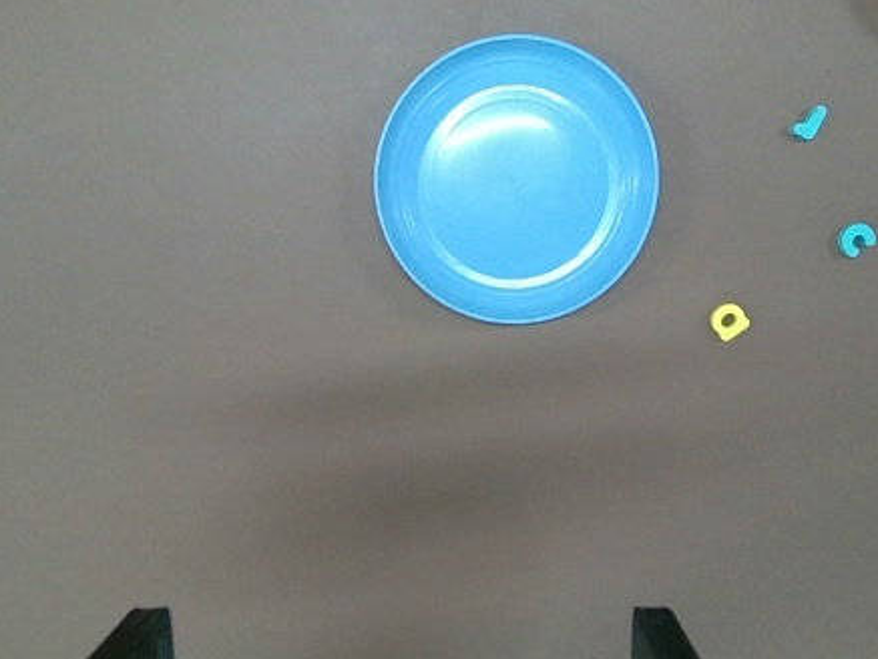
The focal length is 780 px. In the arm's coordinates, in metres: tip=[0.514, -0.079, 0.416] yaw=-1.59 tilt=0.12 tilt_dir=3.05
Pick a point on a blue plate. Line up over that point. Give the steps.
Blue plate: pixel (517, 181)
Going straight down, the gripper lands at: (444, 300)
Offset right in the picture ≈ 0.053 m
Offset up in the picture ≈ 0.081 m
Picture right, in the arm's axes = (cos(yaw), sin(yaw)) = (cos(-1.59), sin(-1.59)) = (-0.019, -1.000)
Picture up, in the arm's axes = (-sin(yaw), cos(yaw)) = (1.000, -0.019)
Move = offset right × picture right + offset up × picture up = 0.053 × (-0.019, -1.000) + 0.081 × (1.000, -0.019) = (0.080, -0.055) m
Target = tip + move = (0.514, -0.079) + (0.080, -0.055) = (0.594, -0.134) m
Length of the move = √(0.080² + (-0.055)²) = 0.097 m
Lined up already (within 0.02 m)? 0.097 ≥ 0.02, so no
